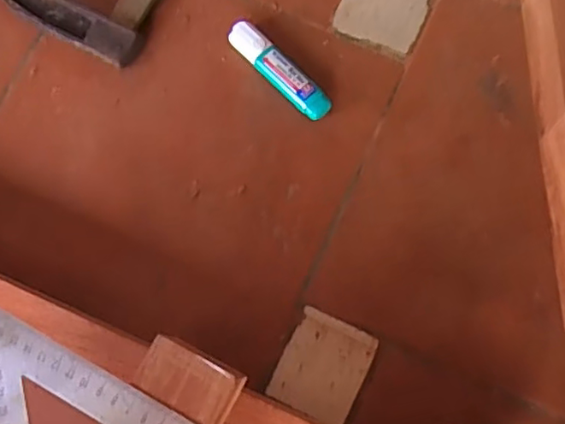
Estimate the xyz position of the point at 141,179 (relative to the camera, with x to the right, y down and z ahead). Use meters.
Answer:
(-0.115, -0.027, 0.482)

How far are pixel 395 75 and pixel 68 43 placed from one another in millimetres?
278

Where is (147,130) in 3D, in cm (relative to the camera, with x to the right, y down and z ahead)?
(-11.2, -6.8, 49.3)

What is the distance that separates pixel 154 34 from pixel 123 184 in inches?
5.37

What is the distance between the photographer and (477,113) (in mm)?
486

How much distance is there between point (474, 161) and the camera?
0.478 metres

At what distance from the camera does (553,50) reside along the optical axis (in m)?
0.446

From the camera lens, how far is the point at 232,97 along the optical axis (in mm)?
492

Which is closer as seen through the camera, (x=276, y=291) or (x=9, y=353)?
(x=9, y=353)

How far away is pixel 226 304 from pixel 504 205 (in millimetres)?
230

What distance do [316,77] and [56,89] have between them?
221 mm

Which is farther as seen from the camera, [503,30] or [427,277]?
[503,30]

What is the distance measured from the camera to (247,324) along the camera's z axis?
17.59 inches

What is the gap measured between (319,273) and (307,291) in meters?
0.017

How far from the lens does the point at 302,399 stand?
0.435 meters

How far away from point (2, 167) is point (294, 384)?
295 millimetres

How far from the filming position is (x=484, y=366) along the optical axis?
435 millimetres

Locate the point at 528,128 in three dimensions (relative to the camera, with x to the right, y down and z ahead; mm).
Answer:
(198, -67, 477)

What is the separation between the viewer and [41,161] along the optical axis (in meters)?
0.488

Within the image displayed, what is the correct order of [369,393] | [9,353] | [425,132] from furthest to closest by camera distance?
[425,132] > [369,393] > [9,353]

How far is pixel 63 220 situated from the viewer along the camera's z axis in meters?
0.471

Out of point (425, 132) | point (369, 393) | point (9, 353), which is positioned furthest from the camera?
point (425, 132)
